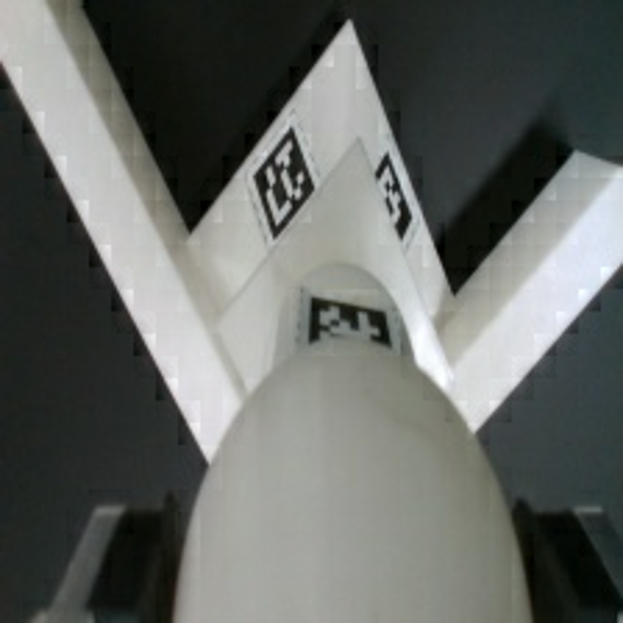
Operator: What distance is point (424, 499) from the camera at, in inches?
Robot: That's 2.8 inches.
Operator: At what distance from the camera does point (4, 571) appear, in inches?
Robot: It's about 8.6 inches away.
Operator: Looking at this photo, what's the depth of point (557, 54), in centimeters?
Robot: Looks like 19.1 centimeters.
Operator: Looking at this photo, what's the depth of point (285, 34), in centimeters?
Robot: It's about 18.3 centimeters away.
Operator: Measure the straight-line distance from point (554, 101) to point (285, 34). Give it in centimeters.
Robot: They're about 11.9 centimeters apart.
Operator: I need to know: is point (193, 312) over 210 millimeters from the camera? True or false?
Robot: False
